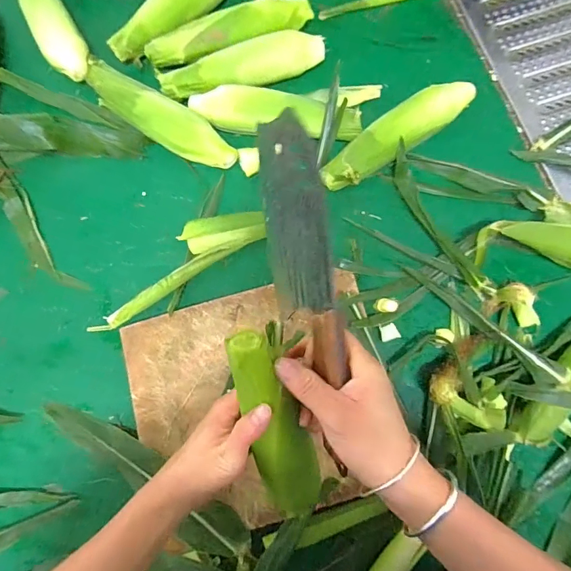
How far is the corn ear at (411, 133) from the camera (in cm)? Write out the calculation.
Endpoints: (322, 181), (471, 83)
Physical span ≈ 23.9 cm
Apparent span = sqrt((471 - 322)^2 + (181 - 83)^2) = 178 px
Focal length ≈ 400 px
Distance from the camera = focal length * physical span / apparent span = 400 * 23.9 / 178 = 53.7 cm
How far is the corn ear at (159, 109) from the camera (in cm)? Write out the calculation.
Endpoints: (87, 74), (234, 163)
Physical span ≈ 22.9 cm
Apparent span = sqrt((234 - 87)^2 + (163 - 74)^2) = 172 px
Distance from the camera = focal length * physical span / apparent span = 400 * 22.9 / 172 = 53.3 cm
